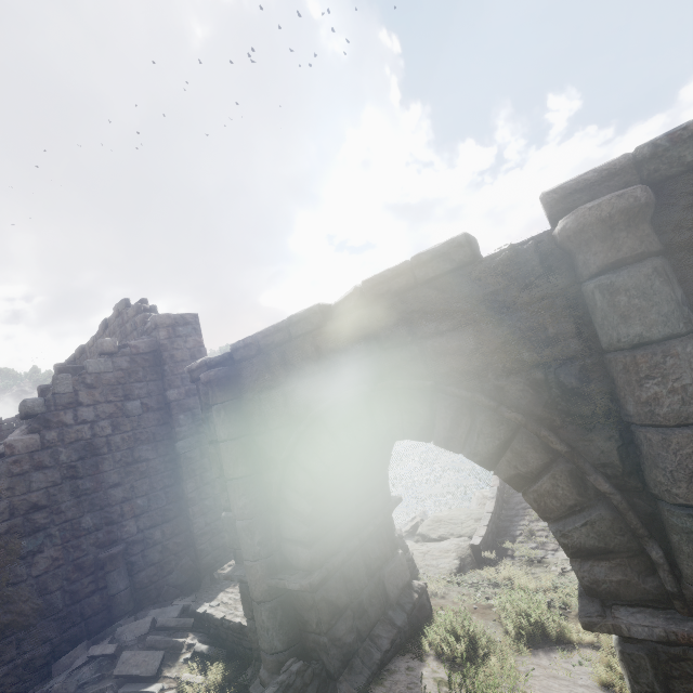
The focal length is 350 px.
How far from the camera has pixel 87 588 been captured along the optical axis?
7.61 meters

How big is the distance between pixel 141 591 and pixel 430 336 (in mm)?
9416

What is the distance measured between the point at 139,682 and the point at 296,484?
4.80 metres

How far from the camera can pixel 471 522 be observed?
13.3 m

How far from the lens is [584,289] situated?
3031 millimetres

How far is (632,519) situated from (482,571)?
765cm

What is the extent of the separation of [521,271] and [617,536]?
2547 mm

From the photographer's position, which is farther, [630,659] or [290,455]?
[290,455]

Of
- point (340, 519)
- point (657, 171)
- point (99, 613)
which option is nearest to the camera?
point (657, 171)

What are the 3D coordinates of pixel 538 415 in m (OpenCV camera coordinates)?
(1.89, 0.68, 3.41)

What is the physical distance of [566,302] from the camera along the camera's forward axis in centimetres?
323

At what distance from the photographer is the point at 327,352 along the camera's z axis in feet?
15.9

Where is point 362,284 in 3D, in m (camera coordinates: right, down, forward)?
(0.20, -0.79, 4.39)

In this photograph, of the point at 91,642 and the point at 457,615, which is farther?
the point at 91,642

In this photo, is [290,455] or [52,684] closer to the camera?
[290,455]

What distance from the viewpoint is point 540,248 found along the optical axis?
332 cm

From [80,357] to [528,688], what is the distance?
1876 cm

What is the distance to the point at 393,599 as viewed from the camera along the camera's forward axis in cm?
648

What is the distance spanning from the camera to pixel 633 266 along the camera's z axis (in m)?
2.72

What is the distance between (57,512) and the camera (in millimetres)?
7621

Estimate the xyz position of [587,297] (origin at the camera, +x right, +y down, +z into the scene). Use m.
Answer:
(2.10, -0.43, 3.02)

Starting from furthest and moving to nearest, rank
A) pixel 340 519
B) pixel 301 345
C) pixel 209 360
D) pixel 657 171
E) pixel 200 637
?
pixel 200 637, pixel 209 360, pixel 340 519, pixel 301 345, pixel 657 171

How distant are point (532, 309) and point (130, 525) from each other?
996 cm
